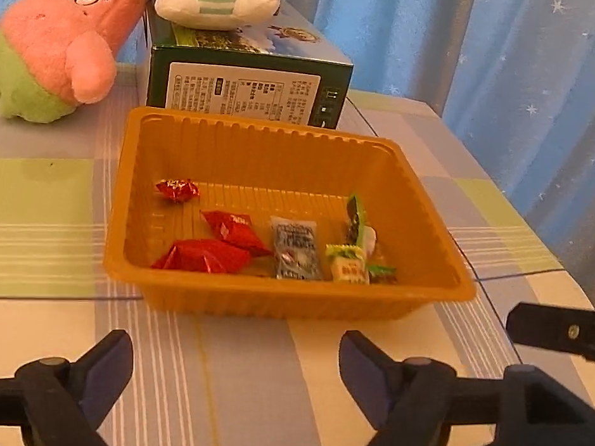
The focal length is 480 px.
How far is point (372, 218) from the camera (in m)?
0.463
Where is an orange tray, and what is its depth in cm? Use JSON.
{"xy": [262, 170], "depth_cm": 45.9}
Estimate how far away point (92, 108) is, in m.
0.530
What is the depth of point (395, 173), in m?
0.442
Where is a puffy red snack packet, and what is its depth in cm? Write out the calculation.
Position in the image: (178, 191)
Endpoints: (160, 191), (198, 189)
Size in the image = √((198 − 160)² + (191 − 189)²) = 38 px
Actual size ≈ 3.5 cm
Depth = focal length × actual size ÷ size in the image = 480 × 3.5 ÷ 38 = 44.2 cm
